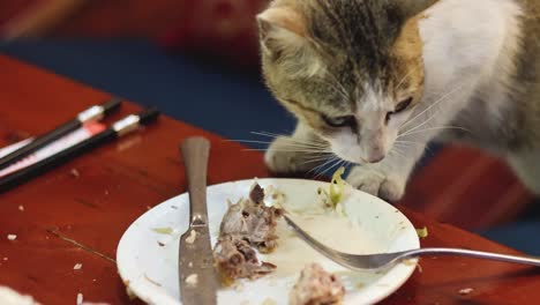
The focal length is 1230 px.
Prompt: camera to the knife handle located at [196, 177] distance pls
Tell me briefly.
Response: About 32.2 inches.

Prompt: From the camera, how far is the meat scrap located at [246, 238]? Tell me briefly.
Response: 30.1 inches.

Prompt: For this image, determine the depth of the piece of meat located at [252, 221]. Tell me briefly.
Response: It's 30.3 inches away.

Prompt: Depth of the spot at pixel [21, 245] from the viewer? Tell me briefly.
Response: I'd say 30.7 inches.

Prompt: camera to the spot at pixel [229, 173] distance pls
Tell me briefly.
Response: It's about 33.9 inches away.

Prompt: please estimate depth for the spot at pixel [402, 44]
Tell me briefly.
Response: The camera is 32.1 inches from the spot at pixel [402, 44].

